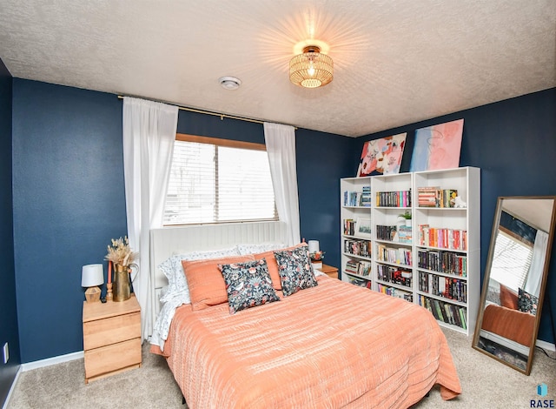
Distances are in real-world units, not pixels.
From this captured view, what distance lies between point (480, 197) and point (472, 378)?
1939 mm

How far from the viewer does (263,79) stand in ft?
8.45

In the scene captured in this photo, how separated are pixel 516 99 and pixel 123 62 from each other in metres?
3.78

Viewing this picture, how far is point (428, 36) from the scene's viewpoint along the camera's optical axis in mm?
1908

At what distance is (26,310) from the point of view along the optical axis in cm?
258

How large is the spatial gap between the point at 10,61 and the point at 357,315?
324 centimetres

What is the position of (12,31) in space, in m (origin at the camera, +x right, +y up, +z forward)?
(-1.67, 1.09, 1.84)

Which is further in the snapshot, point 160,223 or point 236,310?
point 160,223

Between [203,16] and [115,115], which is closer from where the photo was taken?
[203,16]

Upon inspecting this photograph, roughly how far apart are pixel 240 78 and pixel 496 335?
11.2ft

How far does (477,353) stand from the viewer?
2830 mm

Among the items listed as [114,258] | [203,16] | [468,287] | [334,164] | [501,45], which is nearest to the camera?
[203,16]

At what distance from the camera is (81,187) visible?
110 inches

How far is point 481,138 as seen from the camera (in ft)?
11.0

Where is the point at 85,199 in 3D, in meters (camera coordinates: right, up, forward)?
(-1.85, 0.05, 2.82)

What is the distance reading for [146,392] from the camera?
89.0 inches

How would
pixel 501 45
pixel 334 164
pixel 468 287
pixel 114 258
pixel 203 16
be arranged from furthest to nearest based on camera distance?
pixel 334 164
pixel 468 287
pixel 114 258
pixel 501 45
pixel 203 16

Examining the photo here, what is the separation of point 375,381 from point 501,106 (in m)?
3.16

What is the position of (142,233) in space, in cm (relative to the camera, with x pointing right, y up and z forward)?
(-141, -30, 303)

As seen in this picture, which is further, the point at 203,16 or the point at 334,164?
the point at 334,164

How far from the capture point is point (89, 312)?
8.04ft

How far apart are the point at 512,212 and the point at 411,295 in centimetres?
152

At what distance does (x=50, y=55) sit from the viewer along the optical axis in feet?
7.03
